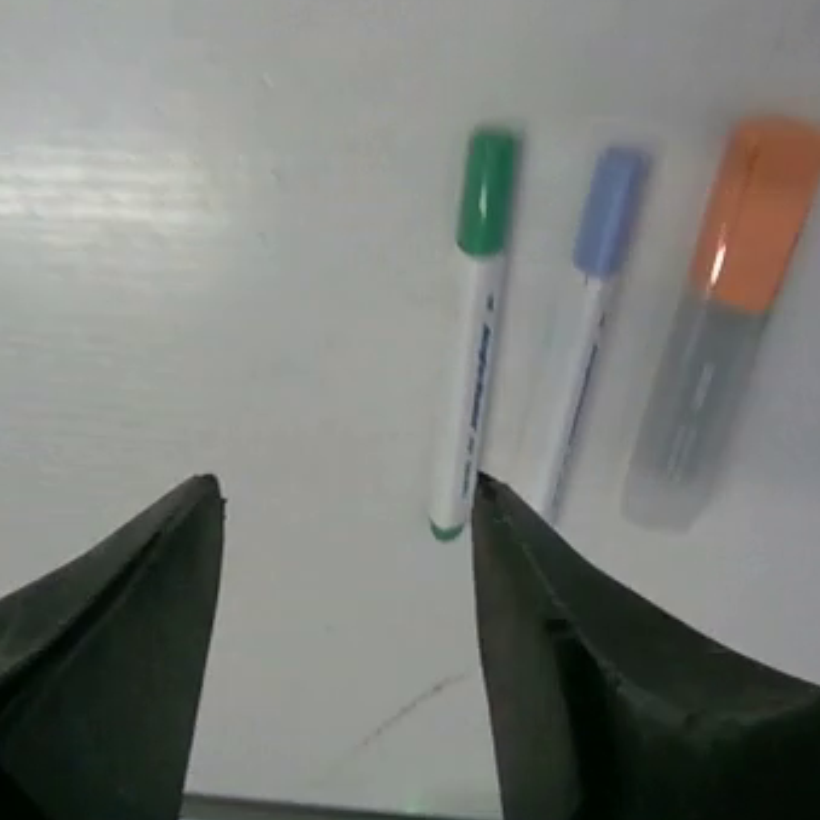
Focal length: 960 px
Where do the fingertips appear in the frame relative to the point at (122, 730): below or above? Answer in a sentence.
In the frame, the fingertips are above the point at (122, 730).
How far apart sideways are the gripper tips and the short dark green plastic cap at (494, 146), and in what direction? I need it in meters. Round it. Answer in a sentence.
I'd say 0.03 metres right.
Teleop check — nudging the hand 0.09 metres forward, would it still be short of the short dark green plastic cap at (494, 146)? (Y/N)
Y
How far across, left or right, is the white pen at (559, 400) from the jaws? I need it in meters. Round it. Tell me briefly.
Probably 0.06 metres right.
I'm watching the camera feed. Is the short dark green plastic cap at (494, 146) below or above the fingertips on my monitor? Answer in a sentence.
The short dark green plastic cap at (494, 146) appears above the fingertips in the picture.
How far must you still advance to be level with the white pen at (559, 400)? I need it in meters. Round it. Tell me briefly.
Still 0.09 metres.
